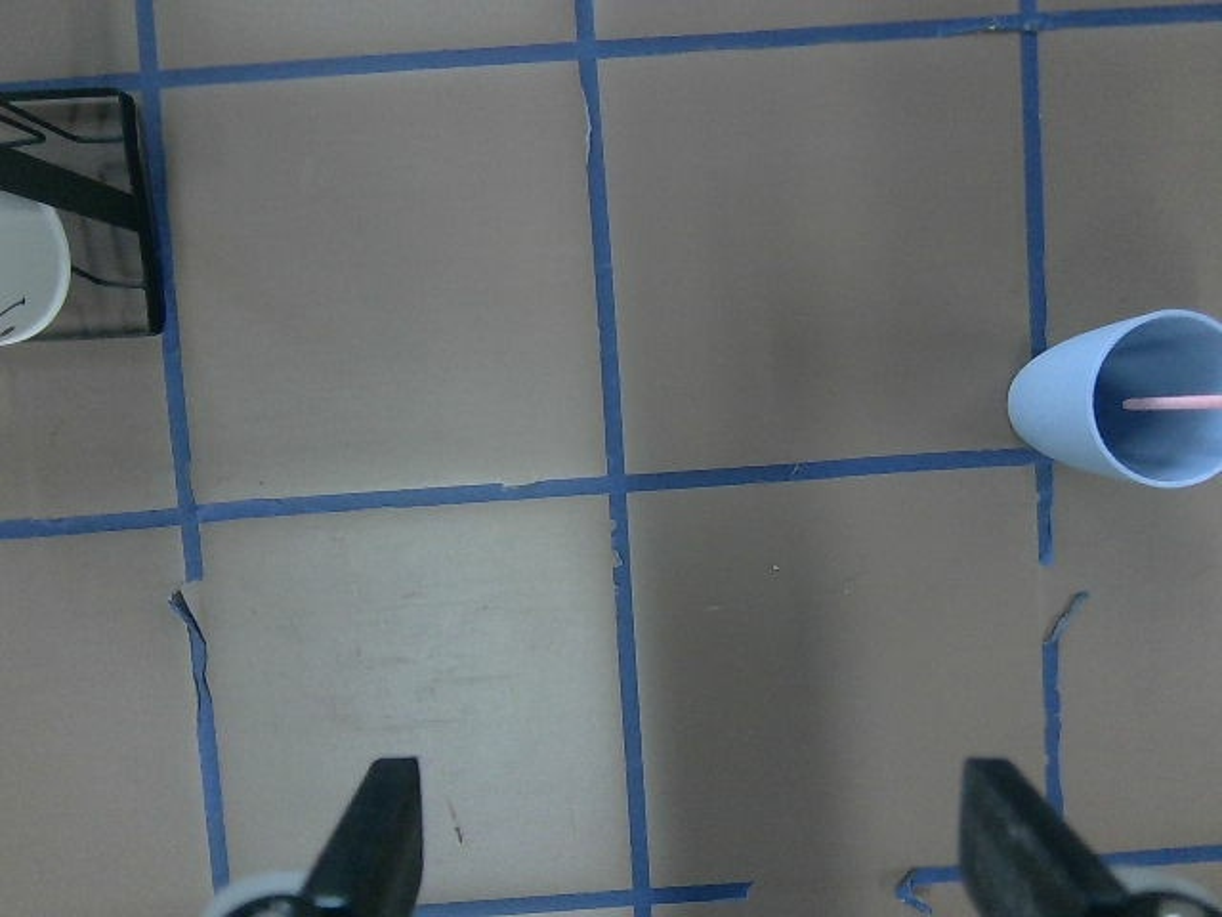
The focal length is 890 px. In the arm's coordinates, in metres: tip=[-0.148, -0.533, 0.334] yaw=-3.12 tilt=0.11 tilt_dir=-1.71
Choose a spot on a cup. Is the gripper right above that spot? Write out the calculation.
Cup: pixel (1121, 392)
Going straight down, the gripper lands at: (633, 560)
Gap right in the image ≈ 0.264 m
Gap up in the image ≈ 0.088 m
Image right, in the arm's axes = (cos(yaw), sin(yaw)) = (cos(-3.12), sin(-3.12)) = (-1.000, -0.022)
Image up, in the arm's axes = (-sin(yaw), cos(yaw)) = (0.022, -1.000)
Move = gap right * image right + gap up * image up = 0.264 * (-1.000, -0.022) + 0.088 * (0.022, -1.000) = (-0.262, -0.094) m
New position = tip + move = (-0.148, -0.533) + (-0.262, -0.094) = (-0.410, -0.627) m
Length of the move = sqrt((-0.262)^2 + (-0.094)^2) = 0.278 m
Lined up (within 0.02 m)? 0.278 >= 0.02, so no
